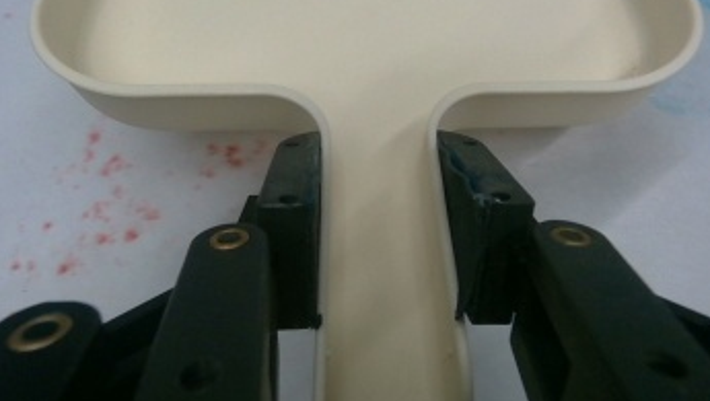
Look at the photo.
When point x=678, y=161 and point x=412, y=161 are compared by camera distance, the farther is point x=678, y=161.
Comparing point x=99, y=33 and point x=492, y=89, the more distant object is point x=99, y=33.
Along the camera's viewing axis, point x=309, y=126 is 0.100 meters out.
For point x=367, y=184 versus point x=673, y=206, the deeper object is point x=673, y=206.
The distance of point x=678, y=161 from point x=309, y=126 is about 0.121 meters.
